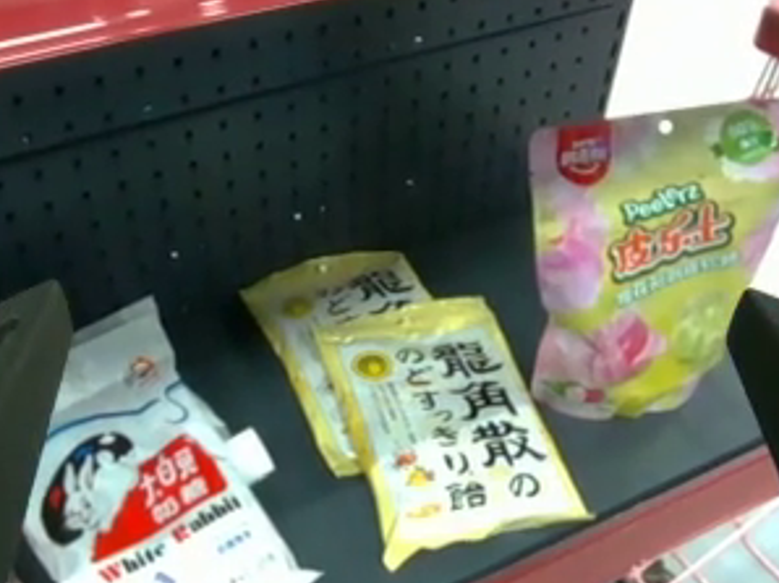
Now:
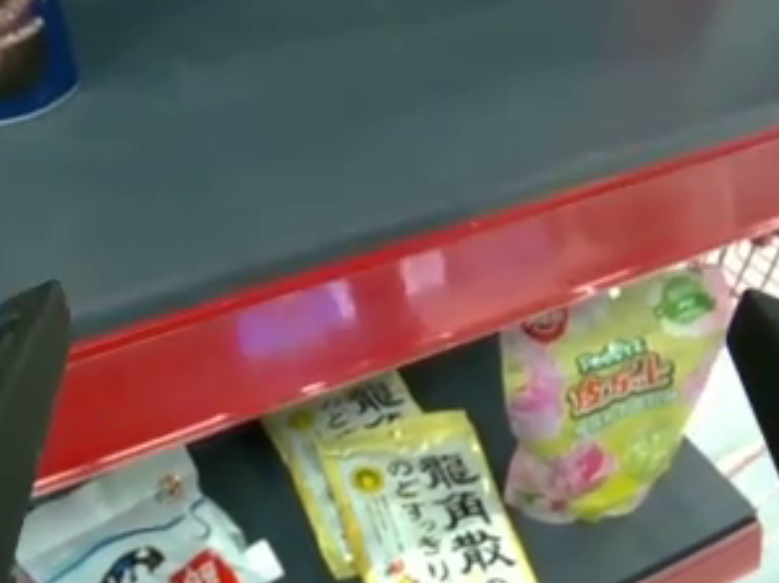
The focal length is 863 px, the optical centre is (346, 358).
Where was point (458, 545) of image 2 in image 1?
[479, 436]
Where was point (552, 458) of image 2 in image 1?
[590, 334]
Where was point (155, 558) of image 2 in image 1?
[122, 444]
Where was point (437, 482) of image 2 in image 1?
[454, 370]
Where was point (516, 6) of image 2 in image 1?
out of view
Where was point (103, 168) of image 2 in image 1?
out of view
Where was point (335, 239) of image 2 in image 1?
out of view
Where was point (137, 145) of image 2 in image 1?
out of view
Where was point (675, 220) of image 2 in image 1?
out of view
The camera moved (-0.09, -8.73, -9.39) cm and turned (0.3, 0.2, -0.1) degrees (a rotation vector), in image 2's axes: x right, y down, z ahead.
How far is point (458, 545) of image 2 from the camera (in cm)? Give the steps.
In image 1: (479, 436)
Lens distortion: small
Corrected for the turn = (479, 436) rotated by (-0.3, -0.2, 0.1) degrees = (476, 441)
Shift in y = 441 - 545 = -104 px
Pixels from centre = 441 - 358 = 83 px
Depth = (focal length * move down - pixels from centre * move ahead) / shift = (863 * (-8.73) - 83 * (-9.39)) / (-104) = (-7533.99 - (-779.37)) / (-104) = -6754.62 / (-104) = 64.9 cm
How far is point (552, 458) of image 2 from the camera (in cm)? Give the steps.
In image 1: (590, 334)
Lens distortion: small
Corrected for the turn = (590, 334) rotated by (-0.3, -0.2, 0.1) degrees = (587, 339)
Shift in y = 339 - 458 = -119 px
Pixels from centre = 339 - 358 = -19 px
Depth = (focal length * move down - pixels from centre * move ahead) / shift = (863 * (-8.73) - (-19) * (-9.39)) / (-119) = (-7533.99 - 178.41) / (-119) = -7712.4 / (-119) = 64.8 cm
